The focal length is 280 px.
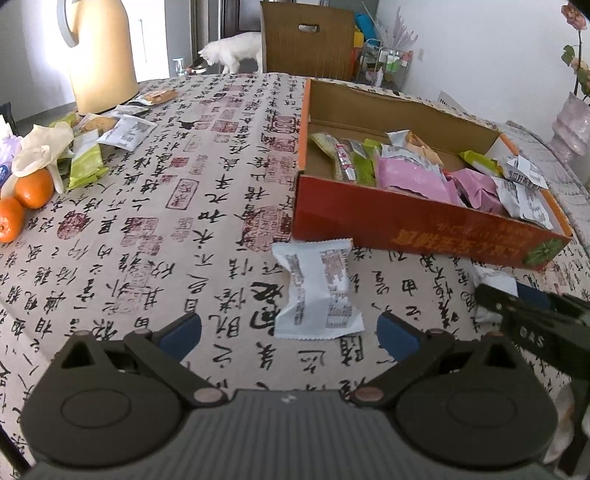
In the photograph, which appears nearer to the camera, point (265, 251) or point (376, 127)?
point (265, 251)

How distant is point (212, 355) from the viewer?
171mm

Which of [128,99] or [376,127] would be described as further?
[128,99]

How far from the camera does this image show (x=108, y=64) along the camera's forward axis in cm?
33.8

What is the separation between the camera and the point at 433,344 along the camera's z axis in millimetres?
79

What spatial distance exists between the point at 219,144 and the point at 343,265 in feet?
0.745

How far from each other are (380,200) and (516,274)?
213mm

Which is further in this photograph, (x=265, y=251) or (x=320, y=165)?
(x=320, y=165)

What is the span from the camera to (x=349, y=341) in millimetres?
187

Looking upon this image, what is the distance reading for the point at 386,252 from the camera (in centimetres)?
23.9

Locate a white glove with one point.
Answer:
(41, 148)

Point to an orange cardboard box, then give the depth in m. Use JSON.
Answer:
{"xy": [406, 222], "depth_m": 0.204}

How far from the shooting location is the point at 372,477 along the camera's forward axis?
3.4 centimetres

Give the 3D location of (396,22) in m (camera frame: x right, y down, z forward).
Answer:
(0.897, -1.892, 1.618)

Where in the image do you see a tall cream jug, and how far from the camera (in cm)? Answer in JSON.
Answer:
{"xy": [100, 55], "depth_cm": 31.3}

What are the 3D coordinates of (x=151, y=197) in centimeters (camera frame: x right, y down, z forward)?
(-14.4, -5.2, 25.9)

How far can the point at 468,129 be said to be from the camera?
13.23 inches

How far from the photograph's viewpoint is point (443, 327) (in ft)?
0.644

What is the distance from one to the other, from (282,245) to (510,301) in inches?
7.25
